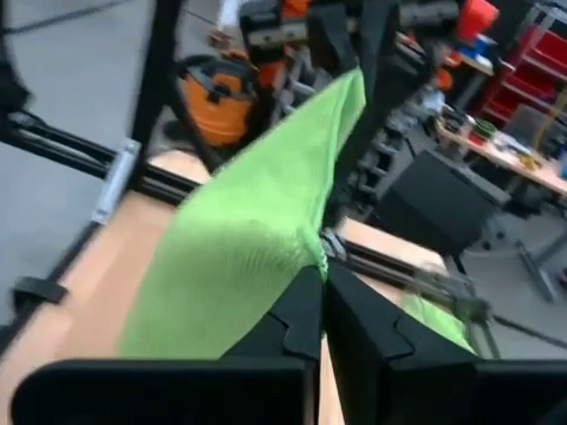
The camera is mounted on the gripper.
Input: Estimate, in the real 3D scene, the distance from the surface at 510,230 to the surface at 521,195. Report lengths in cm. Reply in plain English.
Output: The distance of the surface at 510,230 from the surface at 521,195 is about 54.0 cm.
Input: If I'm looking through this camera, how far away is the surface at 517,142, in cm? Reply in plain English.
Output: The surface at 517,142 lies at roughly 255.4 cm from the camera.
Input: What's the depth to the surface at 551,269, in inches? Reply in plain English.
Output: The distance between the lens and the surface at 551,269 is 122.4 in.
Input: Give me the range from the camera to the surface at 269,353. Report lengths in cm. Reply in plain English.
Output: The depth of the surface at 269,353 is 5.9 cm.
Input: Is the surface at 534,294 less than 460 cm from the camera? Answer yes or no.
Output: Yes.
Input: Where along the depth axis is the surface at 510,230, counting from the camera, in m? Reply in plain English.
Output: The surface at 510,230 is at a depth of 3.224 m.
